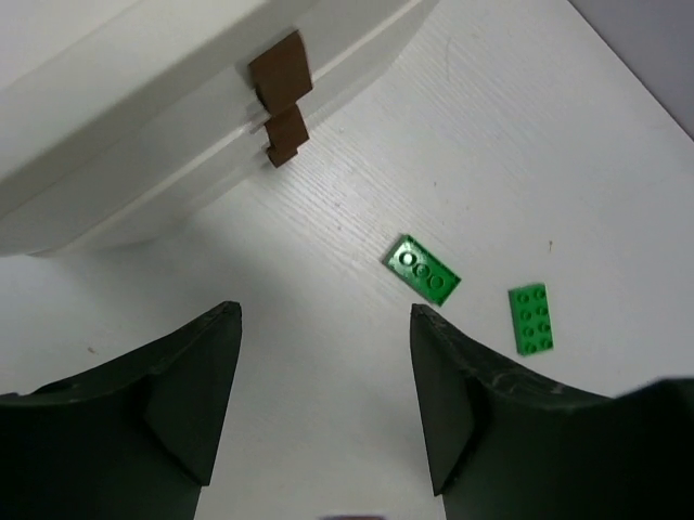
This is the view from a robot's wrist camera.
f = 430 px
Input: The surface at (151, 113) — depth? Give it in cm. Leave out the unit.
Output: 11.7
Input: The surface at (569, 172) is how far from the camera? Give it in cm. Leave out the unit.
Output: 39.1
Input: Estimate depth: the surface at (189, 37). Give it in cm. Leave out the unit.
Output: 10.2
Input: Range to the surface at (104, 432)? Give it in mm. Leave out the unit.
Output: 66
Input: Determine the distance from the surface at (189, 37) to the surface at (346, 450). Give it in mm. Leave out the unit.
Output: 362
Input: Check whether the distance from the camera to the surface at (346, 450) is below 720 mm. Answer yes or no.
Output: yes
